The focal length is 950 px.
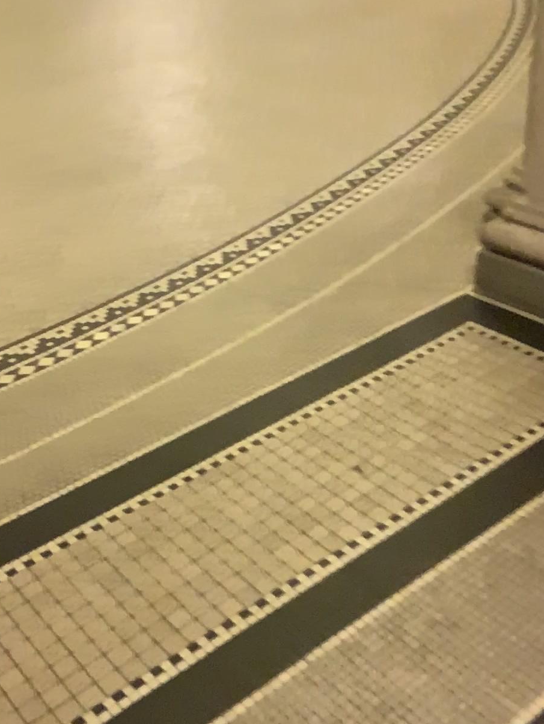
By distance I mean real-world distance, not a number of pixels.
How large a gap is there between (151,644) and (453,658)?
0.54 m

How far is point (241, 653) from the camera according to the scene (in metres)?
1.68

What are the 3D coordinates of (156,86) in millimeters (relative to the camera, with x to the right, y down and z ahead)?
(-610, -1453, 5013)

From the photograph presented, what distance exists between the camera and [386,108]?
4430mm

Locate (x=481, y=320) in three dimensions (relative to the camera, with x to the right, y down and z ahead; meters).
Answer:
(0.59, -0.12, 2.69)

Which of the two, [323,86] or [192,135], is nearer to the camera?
[192,135]

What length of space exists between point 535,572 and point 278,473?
0.60 meters

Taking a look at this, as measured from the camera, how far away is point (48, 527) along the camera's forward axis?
2.01 metres

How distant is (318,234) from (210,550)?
1.58m

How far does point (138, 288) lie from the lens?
2985 mm

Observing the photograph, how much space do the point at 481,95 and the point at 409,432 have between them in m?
2.78

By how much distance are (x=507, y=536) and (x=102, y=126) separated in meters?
3.24

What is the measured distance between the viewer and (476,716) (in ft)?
5.03

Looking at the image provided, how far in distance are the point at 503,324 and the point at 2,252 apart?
1.74 metres

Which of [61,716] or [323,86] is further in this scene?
[323,86]

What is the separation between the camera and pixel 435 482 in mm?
2062

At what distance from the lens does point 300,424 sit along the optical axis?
2289 millimetres

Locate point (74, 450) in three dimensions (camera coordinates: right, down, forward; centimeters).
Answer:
(-47, 21, 225)

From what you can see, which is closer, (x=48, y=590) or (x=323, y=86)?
(x=48, y=590)

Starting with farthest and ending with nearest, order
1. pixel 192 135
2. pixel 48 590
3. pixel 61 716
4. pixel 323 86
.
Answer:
pixel 323 86 > pixel 192 135 > pixel 48 590 > pixel 61 716

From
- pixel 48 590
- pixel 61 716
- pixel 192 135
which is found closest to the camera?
pixel 61 716

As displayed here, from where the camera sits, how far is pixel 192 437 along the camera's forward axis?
7.42 feet

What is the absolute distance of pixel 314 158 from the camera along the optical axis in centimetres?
392
